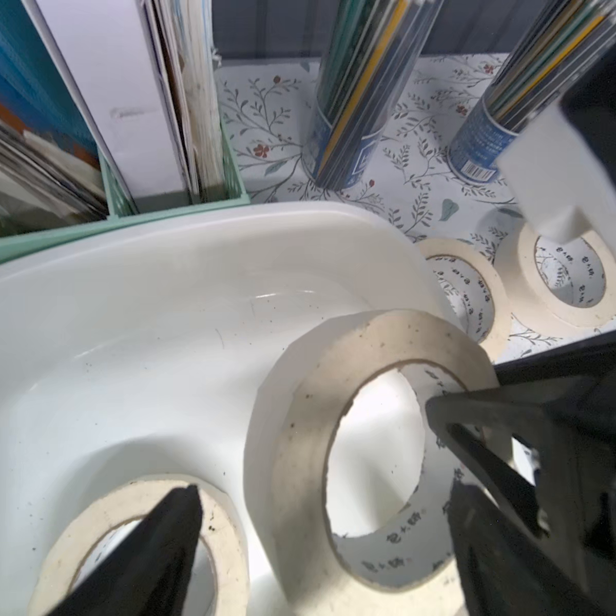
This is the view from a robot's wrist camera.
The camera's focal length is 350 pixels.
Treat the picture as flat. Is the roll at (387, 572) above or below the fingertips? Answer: below
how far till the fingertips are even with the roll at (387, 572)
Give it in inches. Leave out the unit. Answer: 0.6
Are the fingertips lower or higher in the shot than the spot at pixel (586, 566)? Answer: higher
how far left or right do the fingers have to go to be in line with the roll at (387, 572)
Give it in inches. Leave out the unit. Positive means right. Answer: 1.0
